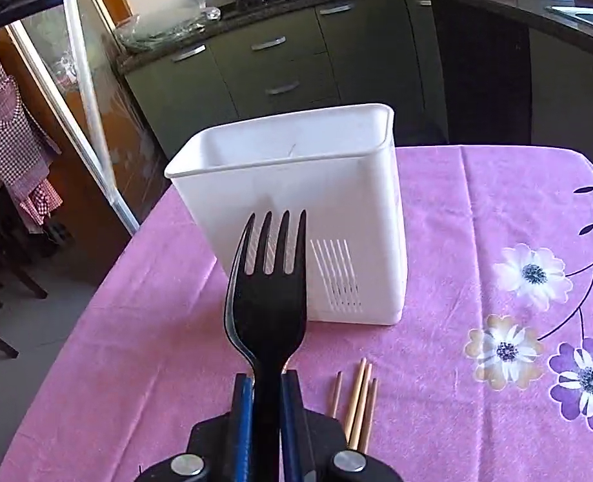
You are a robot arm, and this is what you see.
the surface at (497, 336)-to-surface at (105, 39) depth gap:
1240 mm
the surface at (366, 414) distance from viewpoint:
251 mm
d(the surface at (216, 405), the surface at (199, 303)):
118 mm
